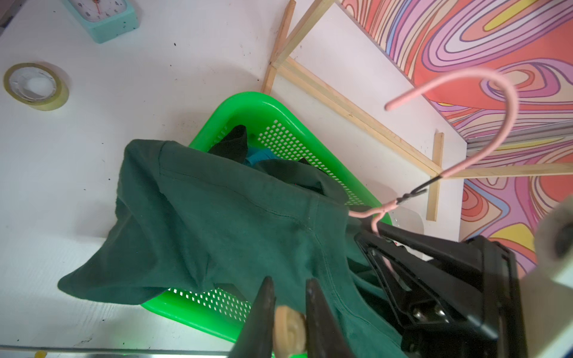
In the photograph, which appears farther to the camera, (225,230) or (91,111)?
(91,111)

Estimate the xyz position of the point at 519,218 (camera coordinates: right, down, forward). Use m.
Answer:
(0.748, 0.129, 0.644)

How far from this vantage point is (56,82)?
229 millimetres

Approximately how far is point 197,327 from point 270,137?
0.245 meters

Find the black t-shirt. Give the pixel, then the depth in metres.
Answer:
(230,145), 0.274 metres

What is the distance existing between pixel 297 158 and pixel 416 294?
0.227 metres

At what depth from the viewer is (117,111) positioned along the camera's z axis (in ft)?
0.868

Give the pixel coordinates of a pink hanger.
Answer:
(508, 102)

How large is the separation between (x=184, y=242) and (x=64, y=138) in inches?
7.94

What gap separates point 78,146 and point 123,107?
0.220 ft

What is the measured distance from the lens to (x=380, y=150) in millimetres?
528

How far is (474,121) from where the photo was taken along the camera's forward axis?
73.2 centimetres

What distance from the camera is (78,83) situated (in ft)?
0.812

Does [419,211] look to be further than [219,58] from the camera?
Yes

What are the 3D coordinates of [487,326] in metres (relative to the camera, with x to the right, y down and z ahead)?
(0.122, 0.086, 0.121)

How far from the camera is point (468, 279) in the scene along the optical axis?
0.143 metres

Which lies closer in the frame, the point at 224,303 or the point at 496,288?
the point at 496,288

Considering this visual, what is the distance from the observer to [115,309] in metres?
0.253

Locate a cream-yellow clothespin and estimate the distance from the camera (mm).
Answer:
[289,328], 72 mm

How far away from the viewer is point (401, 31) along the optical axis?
530 mm

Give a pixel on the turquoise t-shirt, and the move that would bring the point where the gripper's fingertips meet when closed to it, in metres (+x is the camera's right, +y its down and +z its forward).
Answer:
(260, 155), offset (-0.039, -0.078, 0.194)
